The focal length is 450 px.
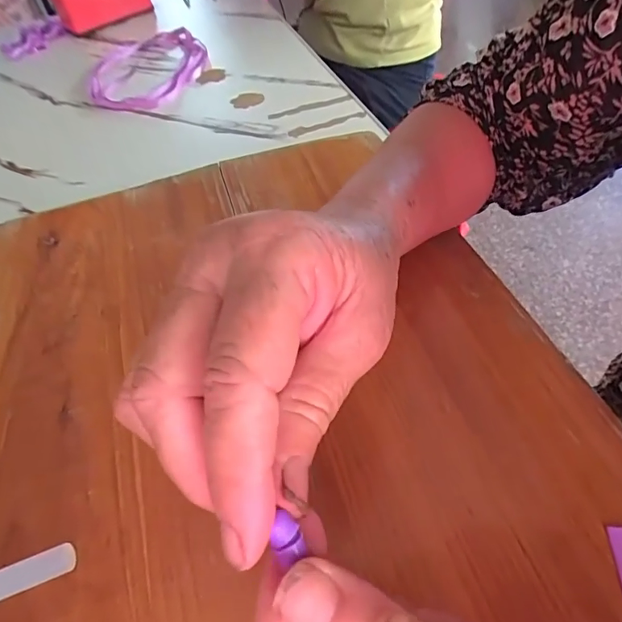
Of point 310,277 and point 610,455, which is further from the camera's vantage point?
point 610,455

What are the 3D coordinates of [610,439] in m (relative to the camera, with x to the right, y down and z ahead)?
(0.139, 0.060, 0.210)

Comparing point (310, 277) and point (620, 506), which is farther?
point (620, 506)

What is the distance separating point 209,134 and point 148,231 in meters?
0.239

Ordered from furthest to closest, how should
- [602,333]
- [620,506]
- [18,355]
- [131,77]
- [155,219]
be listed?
[602,333] > [131,77] > [155,219] > [18,355] > [620,506]

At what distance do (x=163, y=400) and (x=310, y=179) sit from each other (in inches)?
11.11

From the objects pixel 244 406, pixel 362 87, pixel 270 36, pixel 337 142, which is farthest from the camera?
pixel 362 87

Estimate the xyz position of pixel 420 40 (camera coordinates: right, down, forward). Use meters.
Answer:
(0.213, -0.523, 0.875)

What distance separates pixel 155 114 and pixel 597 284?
116.6 cm

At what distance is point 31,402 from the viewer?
0.824 ft

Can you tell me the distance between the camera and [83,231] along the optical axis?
351 millimetres

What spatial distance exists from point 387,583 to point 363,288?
0.122 meters

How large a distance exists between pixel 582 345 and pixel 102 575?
3.867ft

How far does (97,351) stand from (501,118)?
282 millimetres

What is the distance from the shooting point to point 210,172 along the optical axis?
0.381 meters

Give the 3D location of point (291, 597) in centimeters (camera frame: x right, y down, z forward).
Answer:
(-0.5, 6.6, 10.4)

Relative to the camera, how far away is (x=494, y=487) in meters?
0.199

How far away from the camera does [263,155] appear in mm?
390

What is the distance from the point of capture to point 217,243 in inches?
5.17

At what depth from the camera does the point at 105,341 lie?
0.277 m

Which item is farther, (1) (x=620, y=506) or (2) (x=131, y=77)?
(2) (x=131, y=77)

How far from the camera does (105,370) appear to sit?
0.262 meters

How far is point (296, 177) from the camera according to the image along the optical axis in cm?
36.5
